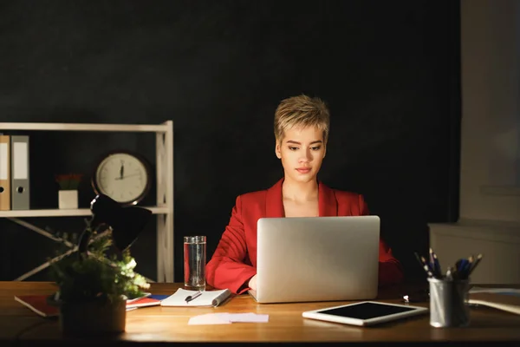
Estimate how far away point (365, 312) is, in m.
1.82
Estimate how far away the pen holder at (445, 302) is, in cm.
171.0
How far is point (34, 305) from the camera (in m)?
1.97
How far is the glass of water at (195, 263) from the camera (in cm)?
228.1
